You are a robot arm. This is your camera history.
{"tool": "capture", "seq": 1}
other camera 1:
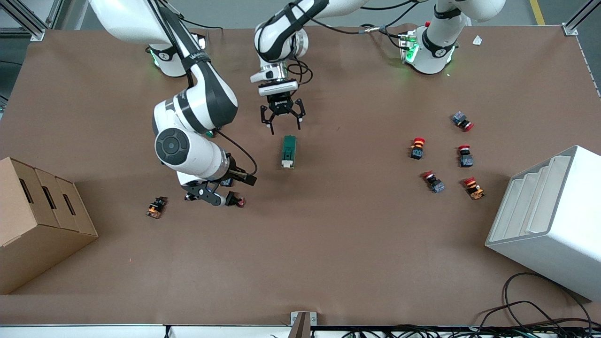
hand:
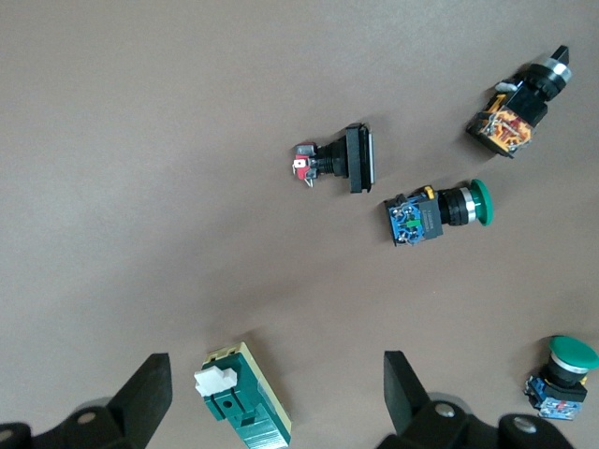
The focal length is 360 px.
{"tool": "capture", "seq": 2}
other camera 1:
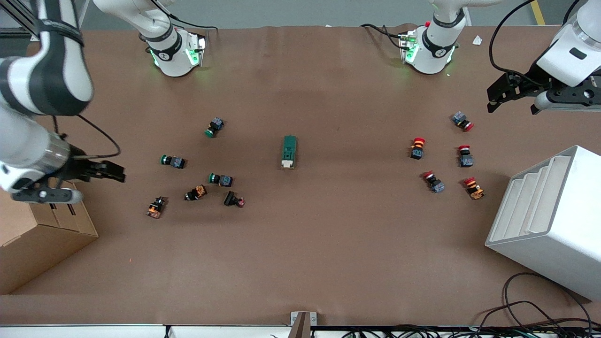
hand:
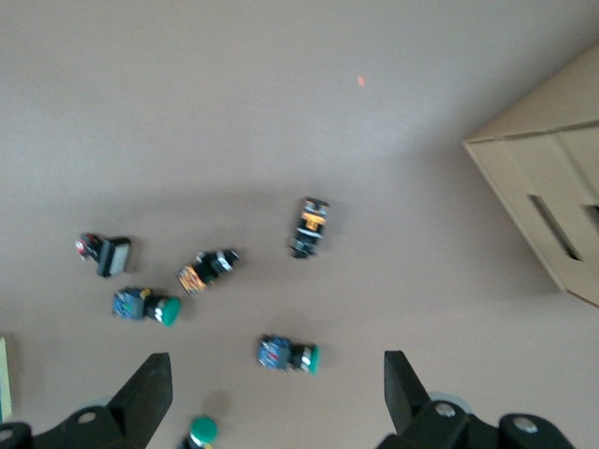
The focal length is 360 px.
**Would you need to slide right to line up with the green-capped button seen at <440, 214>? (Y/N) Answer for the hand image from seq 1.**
Y

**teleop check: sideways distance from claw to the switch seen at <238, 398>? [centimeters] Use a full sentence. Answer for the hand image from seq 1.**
The left/right displacement of the switch seen at <238, 398> relative to the tool tip is 4.7 cm to the left.

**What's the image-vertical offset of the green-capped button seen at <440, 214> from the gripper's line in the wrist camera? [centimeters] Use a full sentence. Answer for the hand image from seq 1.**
According to the wrist camera, the green-capped button seen at <440, 214> sits relative to the claw's center line at 5.4 cm up.

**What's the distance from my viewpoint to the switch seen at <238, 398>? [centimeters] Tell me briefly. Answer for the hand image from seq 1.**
The depth of the switch seen at <238, 398> is 33.4 cm.

